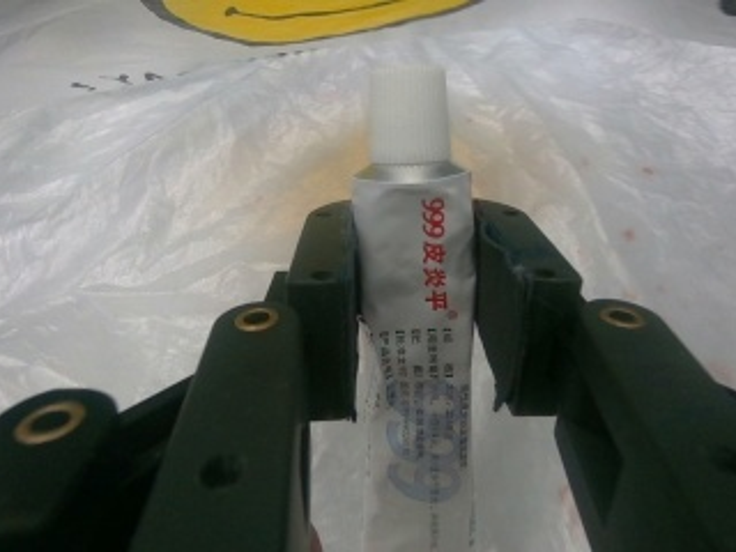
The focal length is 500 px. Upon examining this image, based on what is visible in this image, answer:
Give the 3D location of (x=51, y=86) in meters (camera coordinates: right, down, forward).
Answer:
(-0.163, -0.098, 0.261)

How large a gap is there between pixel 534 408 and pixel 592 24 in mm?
243

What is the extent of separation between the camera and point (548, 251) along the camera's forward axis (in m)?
0.087

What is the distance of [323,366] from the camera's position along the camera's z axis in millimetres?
84

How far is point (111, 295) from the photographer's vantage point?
18.2cm

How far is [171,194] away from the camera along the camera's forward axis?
20.3 cm

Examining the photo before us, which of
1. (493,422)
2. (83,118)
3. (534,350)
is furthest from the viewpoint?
(83,118)

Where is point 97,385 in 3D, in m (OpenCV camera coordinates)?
(-0.088, 0.036, 0.164)

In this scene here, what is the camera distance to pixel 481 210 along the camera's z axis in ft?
0.350

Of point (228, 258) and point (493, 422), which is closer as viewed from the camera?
point (493, 422)

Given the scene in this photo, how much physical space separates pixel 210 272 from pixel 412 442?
0.359 feet

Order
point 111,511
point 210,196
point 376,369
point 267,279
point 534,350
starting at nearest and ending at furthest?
point 111,511
point 534,350
point 376,369
point 267,279
point 210,196

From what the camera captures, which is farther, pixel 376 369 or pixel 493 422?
pixel 493 422

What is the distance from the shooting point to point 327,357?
83 millimetres

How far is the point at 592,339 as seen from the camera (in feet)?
0.230

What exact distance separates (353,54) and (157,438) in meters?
0.218

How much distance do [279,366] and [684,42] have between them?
0.264 meters

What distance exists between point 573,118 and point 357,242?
15.9 cm

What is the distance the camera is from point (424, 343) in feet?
0.331

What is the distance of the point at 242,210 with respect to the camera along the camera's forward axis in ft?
0.651

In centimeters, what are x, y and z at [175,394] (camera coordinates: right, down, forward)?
(-2.7, 1.7, 7.2)

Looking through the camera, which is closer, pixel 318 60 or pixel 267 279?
pixel 267 279

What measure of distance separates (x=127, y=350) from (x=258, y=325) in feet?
0.382
